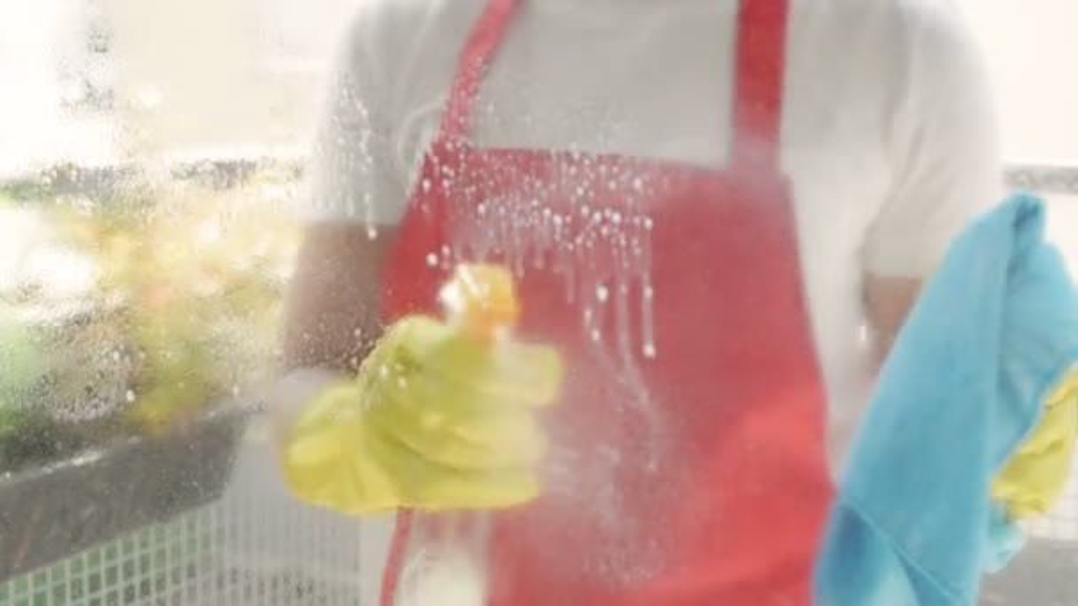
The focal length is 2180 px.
<question>Find the distance between the spray bottle nozzle at (483,300) and the yellow rubber glove at (431,413). (in mm) Roughly is fine. Format: JSON</question>
<answer>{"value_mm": 68}</answer>
<question>Teleop here, how wide is the yellow rubber glove at (431,413) so I can set the jaws? (in mm) Roughly is fine. Format: JSON</question>
<answer>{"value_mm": 108}</answer>
<question>Measure the width of the spray bottle nozzle from the image. (in mm) Roughly is fine. Format: JSON</question>
<answer>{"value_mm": 39}</answer>
<question>depth of the yellow rubber glove at (431,413)
(in mm) Roughly is fine. Format: JSON</question>
<answer>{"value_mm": 1181}</answer>
